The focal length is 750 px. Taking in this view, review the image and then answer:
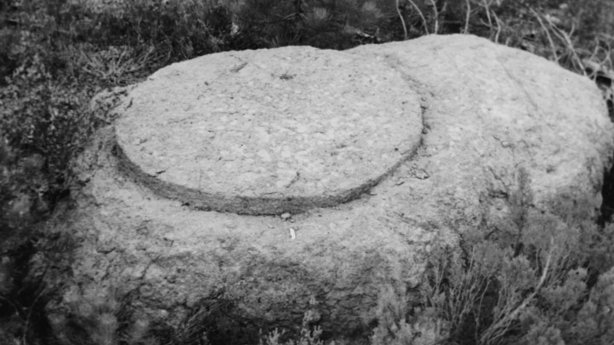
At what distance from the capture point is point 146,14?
539cm

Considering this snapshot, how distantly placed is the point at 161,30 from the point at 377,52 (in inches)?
60.3

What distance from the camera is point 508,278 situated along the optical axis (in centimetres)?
357

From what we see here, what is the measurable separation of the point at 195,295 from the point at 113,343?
1.41ft

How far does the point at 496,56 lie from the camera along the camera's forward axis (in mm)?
5002

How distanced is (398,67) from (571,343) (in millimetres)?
2130

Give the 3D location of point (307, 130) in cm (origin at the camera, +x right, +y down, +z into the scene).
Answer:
(0, -23, 417)

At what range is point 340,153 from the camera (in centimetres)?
403

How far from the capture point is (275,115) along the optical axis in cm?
426

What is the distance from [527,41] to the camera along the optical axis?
6.31 m

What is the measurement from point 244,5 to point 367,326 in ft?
8.23

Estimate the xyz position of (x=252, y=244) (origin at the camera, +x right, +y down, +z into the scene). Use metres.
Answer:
(-0.26, 0.35, 3.63)

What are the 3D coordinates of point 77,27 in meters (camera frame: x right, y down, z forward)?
(-1.57, -0.99, 5.21)

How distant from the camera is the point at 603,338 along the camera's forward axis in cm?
338

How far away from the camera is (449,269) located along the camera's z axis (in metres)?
3.77

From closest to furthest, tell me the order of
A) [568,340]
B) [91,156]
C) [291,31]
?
[568,340] → [91,156] → [291,31]

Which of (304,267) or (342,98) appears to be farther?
(342,98)

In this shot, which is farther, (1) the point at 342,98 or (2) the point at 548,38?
(2) the point at 548,38

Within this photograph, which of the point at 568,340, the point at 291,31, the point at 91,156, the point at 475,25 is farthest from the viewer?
the point at 475,25

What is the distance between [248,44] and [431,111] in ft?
5.07

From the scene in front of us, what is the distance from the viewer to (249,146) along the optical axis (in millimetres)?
4032

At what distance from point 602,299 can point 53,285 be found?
2.68 metres

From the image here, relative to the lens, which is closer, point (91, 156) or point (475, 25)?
point (91, 156)
